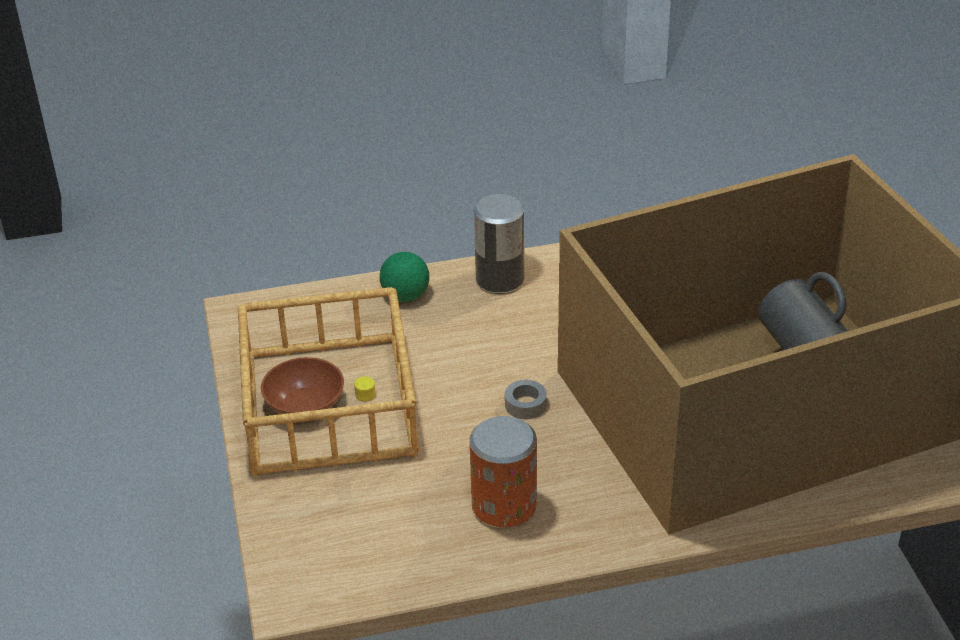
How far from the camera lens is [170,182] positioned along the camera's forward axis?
3705mm

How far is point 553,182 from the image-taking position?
3.67 meters

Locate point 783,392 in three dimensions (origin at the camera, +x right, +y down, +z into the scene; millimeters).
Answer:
(324, 77, 1615)

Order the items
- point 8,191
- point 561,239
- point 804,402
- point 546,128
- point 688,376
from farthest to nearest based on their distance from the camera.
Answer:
point 546,128 > point 8,191 > point 688,376 > point 561,239 > point 804,402

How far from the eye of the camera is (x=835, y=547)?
8.998ft

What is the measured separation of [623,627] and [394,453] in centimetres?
97.5

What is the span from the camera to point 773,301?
6.050 feet

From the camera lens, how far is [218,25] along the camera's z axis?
432.3cm

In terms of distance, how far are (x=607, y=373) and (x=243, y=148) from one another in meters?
2.26

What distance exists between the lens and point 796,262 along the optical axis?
193.8 centimetres

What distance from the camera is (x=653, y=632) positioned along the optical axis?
260.1 centimetres

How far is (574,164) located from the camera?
3730 mm

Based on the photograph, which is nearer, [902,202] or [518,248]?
[902,202]

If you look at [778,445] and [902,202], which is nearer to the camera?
[778,445]

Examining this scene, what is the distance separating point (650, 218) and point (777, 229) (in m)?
0.19

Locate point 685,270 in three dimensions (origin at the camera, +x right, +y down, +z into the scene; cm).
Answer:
(25.4, -6.1, 186.9)

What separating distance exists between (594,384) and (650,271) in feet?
0.54
